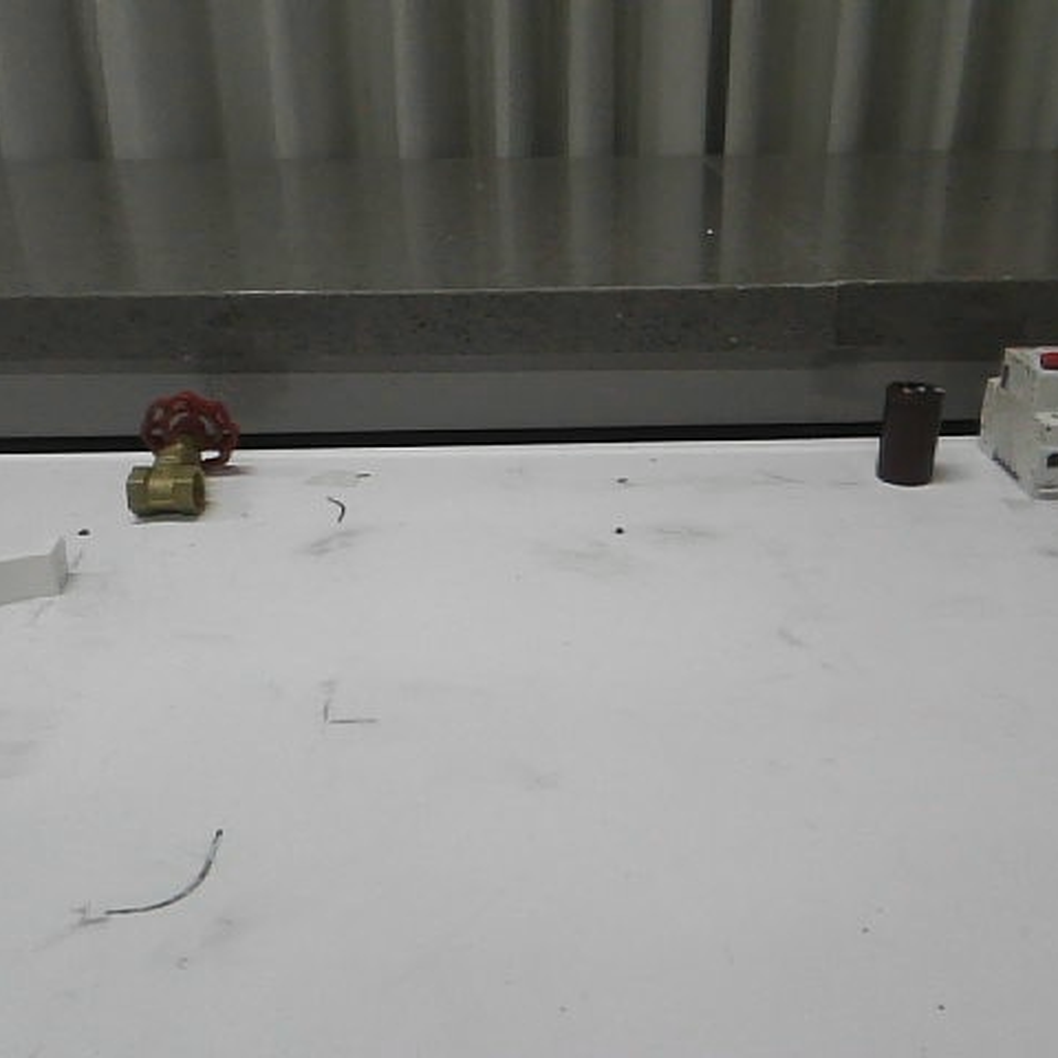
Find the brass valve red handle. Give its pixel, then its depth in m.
(184, 426), 0.600 m
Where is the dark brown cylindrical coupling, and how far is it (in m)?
(909, 435), 0.578 m
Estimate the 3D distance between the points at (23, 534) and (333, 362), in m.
0.195
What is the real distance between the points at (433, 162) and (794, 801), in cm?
101.7
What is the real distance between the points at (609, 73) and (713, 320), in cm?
69.9
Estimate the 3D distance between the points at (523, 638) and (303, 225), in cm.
92.2
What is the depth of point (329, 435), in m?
0.665
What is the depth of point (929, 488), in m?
0.589
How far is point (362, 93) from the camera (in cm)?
127.0
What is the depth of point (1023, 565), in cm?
51.0
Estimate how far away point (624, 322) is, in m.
0.623
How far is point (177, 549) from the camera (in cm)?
53.5
